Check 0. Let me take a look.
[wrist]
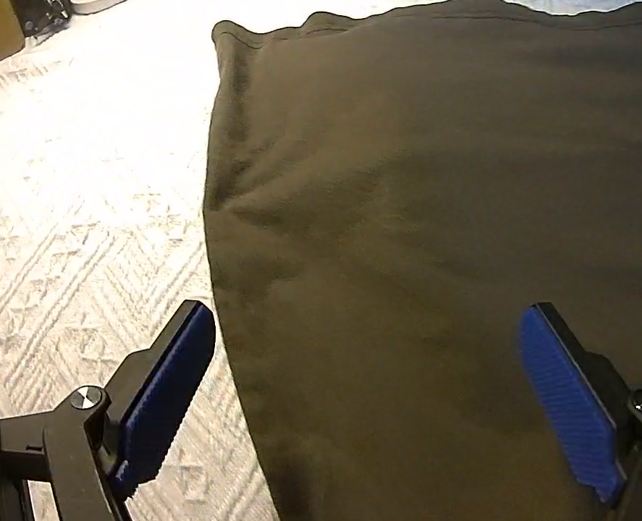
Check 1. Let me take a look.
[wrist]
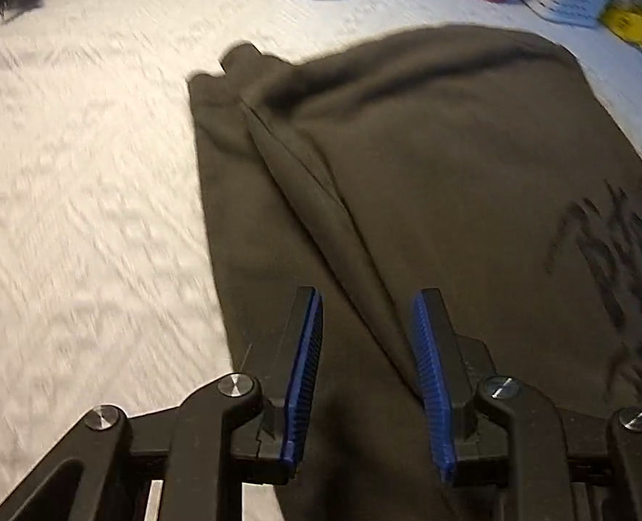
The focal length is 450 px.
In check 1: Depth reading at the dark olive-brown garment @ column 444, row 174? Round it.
7 inches

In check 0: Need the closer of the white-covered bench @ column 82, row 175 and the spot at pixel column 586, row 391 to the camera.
The spot at pixel column 586, row 391

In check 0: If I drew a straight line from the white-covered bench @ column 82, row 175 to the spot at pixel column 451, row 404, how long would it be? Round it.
8 inches

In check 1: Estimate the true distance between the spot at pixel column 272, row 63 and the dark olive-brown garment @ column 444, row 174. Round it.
4 inches

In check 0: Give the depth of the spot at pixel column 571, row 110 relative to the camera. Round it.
8 inches

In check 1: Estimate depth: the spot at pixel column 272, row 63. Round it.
8 inches

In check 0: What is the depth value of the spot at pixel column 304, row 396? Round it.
6 inches

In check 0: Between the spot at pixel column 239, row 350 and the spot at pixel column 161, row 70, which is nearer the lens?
The spot at pixel column 239, row 350

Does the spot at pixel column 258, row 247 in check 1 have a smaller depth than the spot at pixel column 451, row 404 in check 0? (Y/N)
N

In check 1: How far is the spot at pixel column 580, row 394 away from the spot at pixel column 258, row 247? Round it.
6 inches

